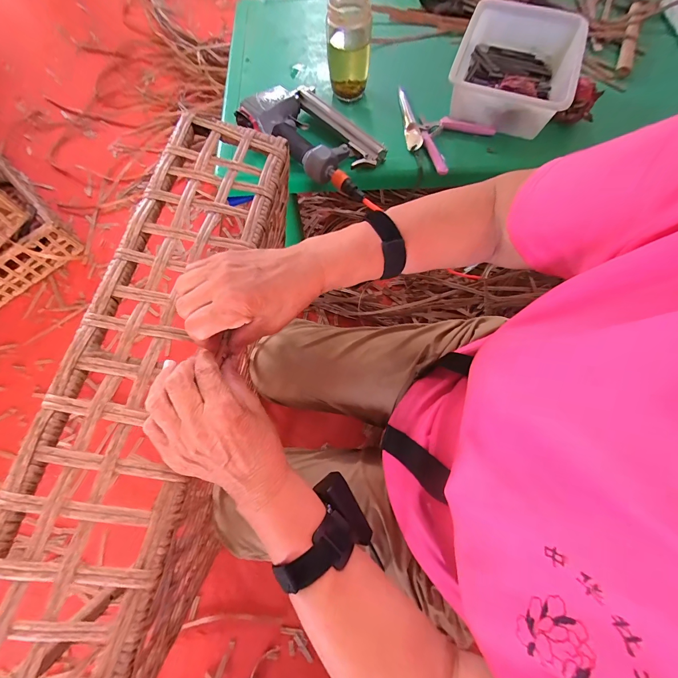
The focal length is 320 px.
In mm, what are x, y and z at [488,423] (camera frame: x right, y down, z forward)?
(123, 70, 264)

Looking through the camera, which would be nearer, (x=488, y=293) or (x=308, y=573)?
(x=308, y=573)

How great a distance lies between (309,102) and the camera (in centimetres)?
59.5

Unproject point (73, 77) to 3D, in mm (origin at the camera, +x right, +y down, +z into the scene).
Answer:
(-1175, -1157, 1420)

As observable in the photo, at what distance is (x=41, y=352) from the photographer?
96.2 cm

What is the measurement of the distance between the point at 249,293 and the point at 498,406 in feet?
0.731

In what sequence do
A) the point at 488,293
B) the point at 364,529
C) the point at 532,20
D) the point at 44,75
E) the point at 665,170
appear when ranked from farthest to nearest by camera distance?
the point at 44,75 > the point at 488,293 > the point at 532,20 > the point at 364,529 > the point at 665,170

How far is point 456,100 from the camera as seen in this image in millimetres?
595

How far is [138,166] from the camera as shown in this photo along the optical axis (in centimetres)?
122.0

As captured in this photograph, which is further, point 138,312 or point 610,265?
point 138,312

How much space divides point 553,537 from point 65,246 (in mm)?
1376

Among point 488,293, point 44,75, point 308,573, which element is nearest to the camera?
point 308,573

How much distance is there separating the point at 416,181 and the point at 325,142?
18.8 centimetres

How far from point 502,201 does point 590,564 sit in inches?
11.36

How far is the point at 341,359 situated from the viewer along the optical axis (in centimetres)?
44.6

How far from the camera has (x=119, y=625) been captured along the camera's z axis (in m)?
0.240

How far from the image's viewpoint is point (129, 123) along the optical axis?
50.68 inches

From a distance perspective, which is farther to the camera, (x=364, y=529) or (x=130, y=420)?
(x=364, y=529)

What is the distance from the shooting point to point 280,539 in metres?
0.264

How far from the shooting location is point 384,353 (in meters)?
0.456

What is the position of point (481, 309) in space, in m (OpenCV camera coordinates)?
(0.445, -0.091, 0.999)

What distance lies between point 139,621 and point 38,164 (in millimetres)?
1664

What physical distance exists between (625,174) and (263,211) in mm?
322
